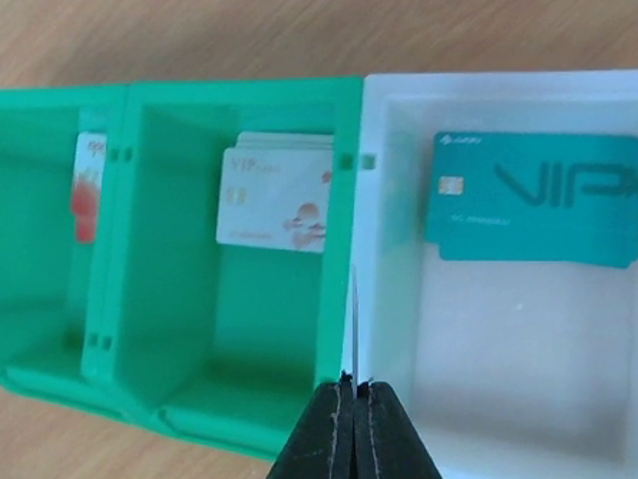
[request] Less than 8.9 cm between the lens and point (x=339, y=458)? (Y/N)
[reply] Y
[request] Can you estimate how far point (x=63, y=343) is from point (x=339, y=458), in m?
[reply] around 0.362 m
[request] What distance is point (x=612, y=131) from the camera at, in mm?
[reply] around 224 mm
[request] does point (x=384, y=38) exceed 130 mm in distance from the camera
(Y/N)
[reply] Y
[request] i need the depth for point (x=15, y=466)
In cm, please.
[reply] around 40.5 cm
